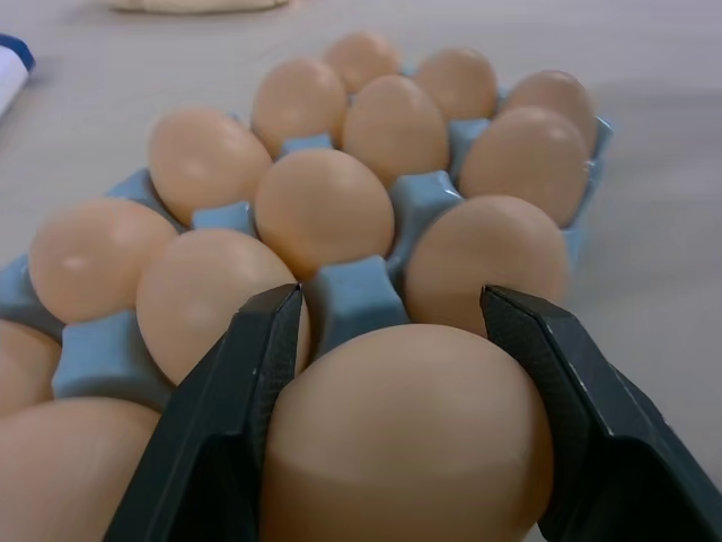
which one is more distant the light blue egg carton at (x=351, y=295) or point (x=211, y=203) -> point (x=211, y=203)
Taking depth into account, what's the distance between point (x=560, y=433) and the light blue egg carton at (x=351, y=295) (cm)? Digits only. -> 6
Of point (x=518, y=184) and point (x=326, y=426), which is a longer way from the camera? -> point (x=518, y=184)
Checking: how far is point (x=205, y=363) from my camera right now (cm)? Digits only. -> 7
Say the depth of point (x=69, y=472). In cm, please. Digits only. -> 8
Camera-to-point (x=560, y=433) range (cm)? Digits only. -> 7
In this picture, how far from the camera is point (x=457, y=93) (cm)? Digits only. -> 18
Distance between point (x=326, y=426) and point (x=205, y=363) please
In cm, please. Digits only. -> 2
